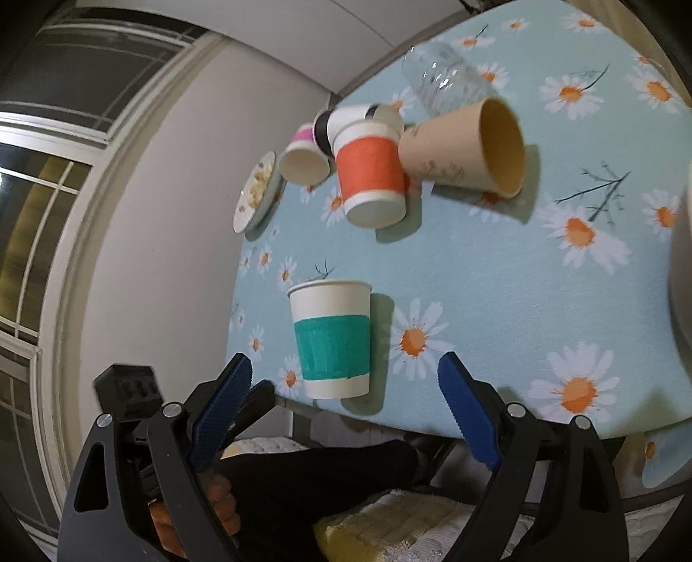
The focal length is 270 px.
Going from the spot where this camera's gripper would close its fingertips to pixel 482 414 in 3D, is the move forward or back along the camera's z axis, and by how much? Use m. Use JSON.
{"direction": "back", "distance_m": 0.059}

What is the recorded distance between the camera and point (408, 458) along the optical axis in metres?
0.457

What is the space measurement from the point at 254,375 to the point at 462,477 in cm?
52.1

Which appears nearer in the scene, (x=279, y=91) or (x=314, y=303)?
(x=314, y=303)

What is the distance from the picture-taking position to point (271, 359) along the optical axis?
375 mm

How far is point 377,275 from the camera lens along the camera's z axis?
251 mm

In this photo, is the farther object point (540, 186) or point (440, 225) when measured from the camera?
point (440, 225)

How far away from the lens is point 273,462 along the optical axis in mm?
354

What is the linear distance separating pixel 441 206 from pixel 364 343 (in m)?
0.132

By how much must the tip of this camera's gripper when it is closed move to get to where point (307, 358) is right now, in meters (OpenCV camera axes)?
(-0.029, 0.019, 0.073)

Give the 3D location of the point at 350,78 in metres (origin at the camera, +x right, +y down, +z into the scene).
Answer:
(0.047, -1.267, 1.246)

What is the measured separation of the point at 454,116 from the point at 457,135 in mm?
18

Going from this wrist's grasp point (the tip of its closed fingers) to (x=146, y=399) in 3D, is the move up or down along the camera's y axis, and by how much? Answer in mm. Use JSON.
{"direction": "down", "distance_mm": 63}

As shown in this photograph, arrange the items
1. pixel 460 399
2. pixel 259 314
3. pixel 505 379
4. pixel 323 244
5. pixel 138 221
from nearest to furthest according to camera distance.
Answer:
pixel 460 399 < pixel 505 379 < pixel 323 244 < pixel 259 314 < pixel 138 221

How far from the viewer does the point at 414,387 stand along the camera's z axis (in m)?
0.191

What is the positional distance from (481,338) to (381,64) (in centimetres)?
163.5

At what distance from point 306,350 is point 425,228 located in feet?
0.468

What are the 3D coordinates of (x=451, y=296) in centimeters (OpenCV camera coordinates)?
(8.1, 0.7, 18.7)

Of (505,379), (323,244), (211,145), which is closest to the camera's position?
(505,379)

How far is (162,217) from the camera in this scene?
27.57 inches

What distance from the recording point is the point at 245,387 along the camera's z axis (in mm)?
105

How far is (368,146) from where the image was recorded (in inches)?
8.44

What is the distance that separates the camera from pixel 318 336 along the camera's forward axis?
0.646ft

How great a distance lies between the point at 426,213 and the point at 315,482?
41.0cm

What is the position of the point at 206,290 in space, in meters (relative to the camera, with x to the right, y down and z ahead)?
(-0.439, 0.011, 0.782)

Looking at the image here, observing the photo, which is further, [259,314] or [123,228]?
[123,228]

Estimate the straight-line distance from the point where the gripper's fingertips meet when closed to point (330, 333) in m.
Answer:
0.067
